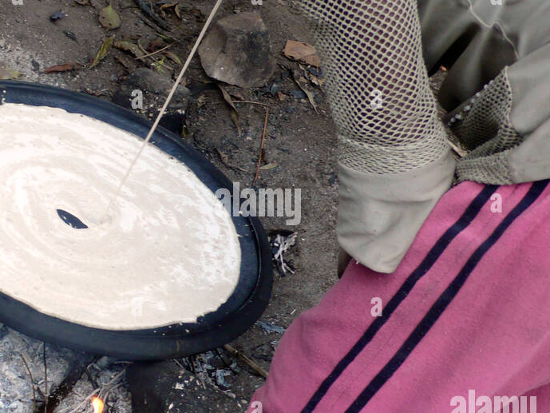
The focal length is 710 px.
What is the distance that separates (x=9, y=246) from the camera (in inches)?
85.2

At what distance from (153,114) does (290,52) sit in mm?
1207

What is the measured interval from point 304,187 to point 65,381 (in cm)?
168

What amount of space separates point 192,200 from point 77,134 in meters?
0.48

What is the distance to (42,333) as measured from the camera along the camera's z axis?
1.92m

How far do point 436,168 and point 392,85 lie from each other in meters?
0.20

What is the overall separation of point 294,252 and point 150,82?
1.04 meters

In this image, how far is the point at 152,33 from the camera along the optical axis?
3767mm

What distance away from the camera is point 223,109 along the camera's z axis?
3684 millimetres

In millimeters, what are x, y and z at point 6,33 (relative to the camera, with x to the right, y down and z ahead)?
(-1216, -783, 3238)

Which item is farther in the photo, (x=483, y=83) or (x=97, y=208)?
(x=97, y=208)

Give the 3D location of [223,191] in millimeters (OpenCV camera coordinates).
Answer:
(-202, -58, 2760)

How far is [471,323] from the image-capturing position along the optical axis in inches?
53.8

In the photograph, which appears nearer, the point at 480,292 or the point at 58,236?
the point at 480,292

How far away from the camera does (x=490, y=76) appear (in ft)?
4.87

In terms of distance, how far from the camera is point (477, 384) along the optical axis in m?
1.39

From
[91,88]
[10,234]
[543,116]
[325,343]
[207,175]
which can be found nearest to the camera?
[543,116]

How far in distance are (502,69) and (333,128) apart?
2532mm

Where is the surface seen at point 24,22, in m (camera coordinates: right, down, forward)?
(-1.17, -0.85, 3.33)

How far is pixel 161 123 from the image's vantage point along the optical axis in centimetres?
320

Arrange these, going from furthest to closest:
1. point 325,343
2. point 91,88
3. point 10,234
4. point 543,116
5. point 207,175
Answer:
1. point 91,88
2. point 207,175
3. point 10,234
4. point 325,343
5. point 543,116

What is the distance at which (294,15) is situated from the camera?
4.51 m

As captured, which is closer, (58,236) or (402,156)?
(402,156)
